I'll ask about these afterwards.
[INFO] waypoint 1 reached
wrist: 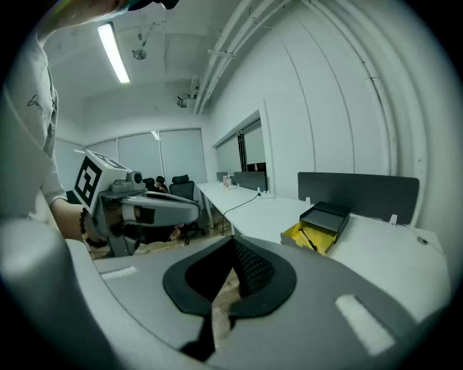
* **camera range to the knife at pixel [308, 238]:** 397 mm
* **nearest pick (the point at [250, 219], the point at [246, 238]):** the point at [246, 238]
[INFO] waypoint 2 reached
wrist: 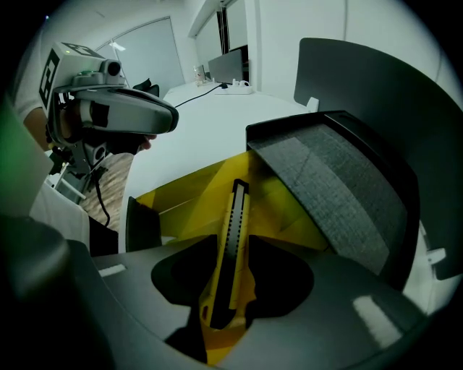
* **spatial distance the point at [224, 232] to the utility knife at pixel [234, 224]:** 13 mm
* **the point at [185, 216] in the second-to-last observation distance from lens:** 136 mm
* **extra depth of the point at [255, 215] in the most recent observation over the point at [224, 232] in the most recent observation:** 23 mm
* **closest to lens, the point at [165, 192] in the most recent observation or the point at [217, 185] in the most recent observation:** the point at [165, 192] in the most recent observation
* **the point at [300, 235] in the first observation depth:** 449 mm
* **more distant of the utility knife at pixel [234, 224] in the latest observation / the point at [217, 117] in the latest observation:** the point at [217, 117] in the latest observation
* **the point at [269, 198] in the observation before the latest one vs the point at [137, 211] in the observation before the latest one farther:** the point at [269, 198] in the observation before the latest one
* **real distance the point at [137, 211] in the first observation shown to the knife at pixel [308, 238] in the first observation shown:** 574 mm
